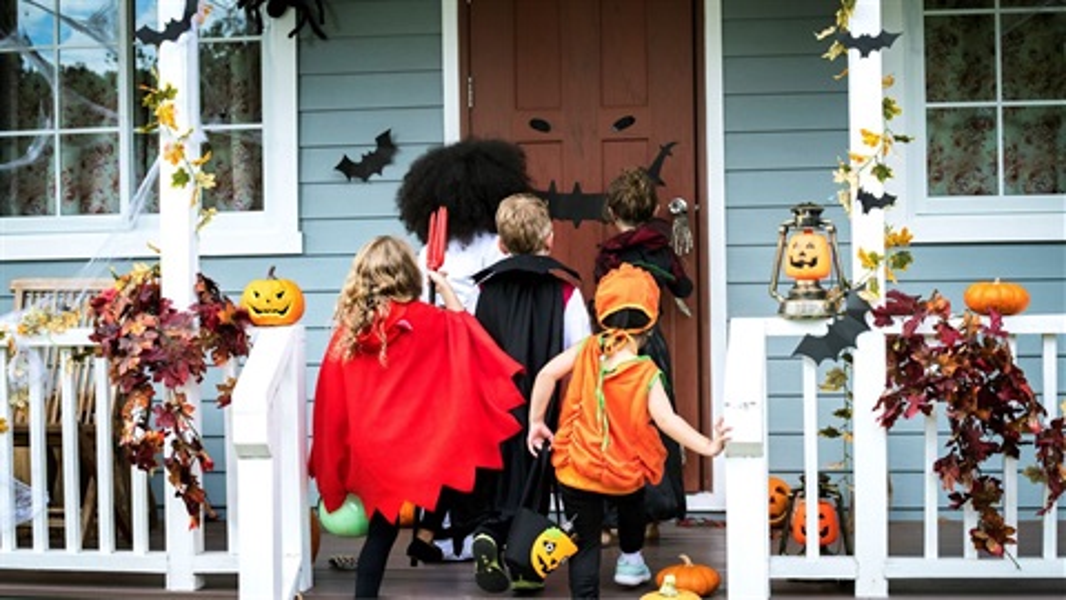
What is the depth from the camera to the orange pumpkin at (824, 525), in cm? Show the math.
Opposite edges: (791, 523), (839, 523)
Actual size across the view ≈ 18.4 cm
Size in the image = 839 − 791 = 48 px
Focal length ≈ 1530 px
Depth = focal length × actual size ÷ size in the image = 1530 × 18.4 ÷ 48 = 586.5 cm
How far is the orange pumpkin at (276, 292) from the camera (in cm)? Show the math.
Opposite edges: (256, 278), (290, 325)
Actual size across the view ≈ 21.7 cm
Size in the image = √((290 − 256)² + (325 − 278)²) = 58 px
Depth = focal length × actual size ÷ size in the image = 1530 × 21.7 ÷ 58 = 572.4 cm
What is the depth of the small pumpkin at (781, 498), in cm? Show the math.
Opposite edges: (777, 475), (778, 527)
Actual size across the view ≈ 21.9 cm
Size in the image = √((778 − 777)² + (527 − 475)²) = 52 px
Depth = focal length × actual size ÷ size in the image = 1530 × 21.9 ÷ 52 = 644.4 cm
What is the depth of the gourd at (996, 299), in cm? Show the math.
Opposite edges: (963, 296), (1030, 298)
Actual size across the view ≈ 23.9 cm
Size in the image = √((1030 − 963)² + (298 − 296)²) = 67 px
Depth = focal length × actual size ÷ size in the image = 1530 × 23.9 ÷ 67 = 545.8 cm
